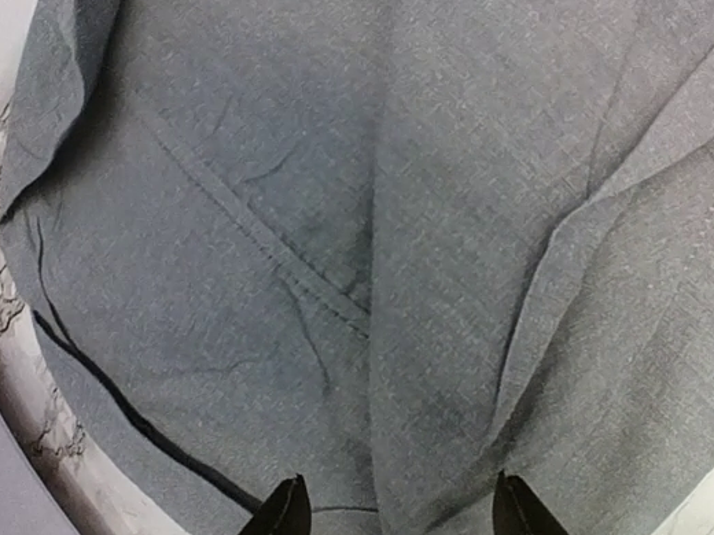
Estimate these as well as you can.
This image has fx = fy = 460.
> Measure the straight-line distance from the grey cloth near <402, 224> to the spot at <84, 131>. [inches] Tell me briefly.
It comes to 4.9 inches.
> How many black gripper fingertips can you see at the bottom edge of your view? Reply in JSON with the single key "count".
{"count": 2}
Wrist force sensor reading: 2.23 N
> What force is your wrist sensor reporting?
My wrist force sensor reports 2.23 N.
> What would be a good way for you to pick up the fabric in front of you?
Pinch a raised fold gently and lift slowly so the fabric doesn't slip or bunch up.
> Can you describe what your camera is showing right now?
A wrinkled grey-blue cloth with folds and a stitched seam fills most of the view, lying on a pale surface with dark vein-like markings, with two black gripper fingertips at the bottom edge.
